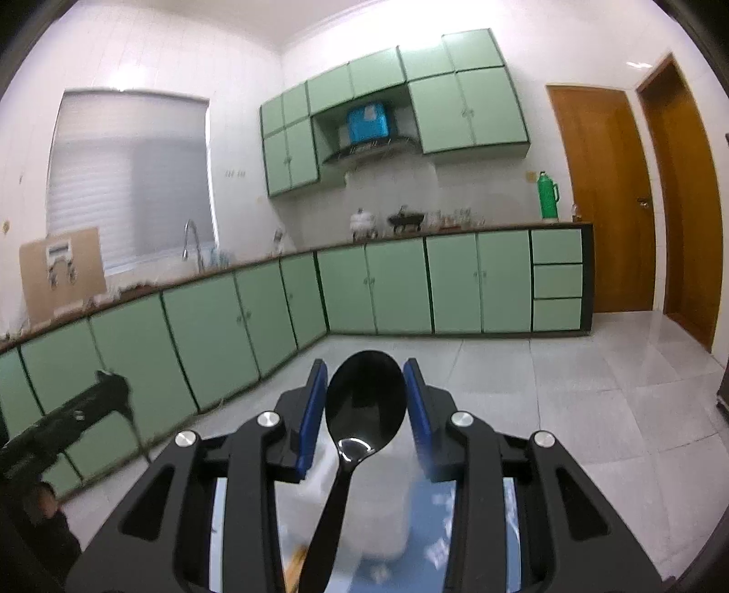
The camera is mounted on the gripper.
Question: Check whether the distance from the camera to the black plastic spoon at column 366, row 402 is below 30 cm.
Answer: yes

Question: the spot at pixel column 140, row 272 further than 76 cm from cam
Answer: yes

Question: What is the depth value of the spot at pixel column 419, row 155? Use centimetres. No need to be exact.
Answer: Roughly 222 cm from the viewpoint.

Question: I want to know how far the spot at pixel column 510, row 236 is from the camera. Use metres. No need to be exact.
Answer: 1.60 m.

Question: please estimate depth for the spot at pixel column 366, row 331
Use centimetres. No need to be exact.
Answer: About 230 cm from the camera.

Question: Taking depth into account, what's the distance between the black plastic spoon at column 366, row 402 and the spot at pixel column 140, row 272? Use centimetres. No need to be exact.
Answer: About 204 cm apart.

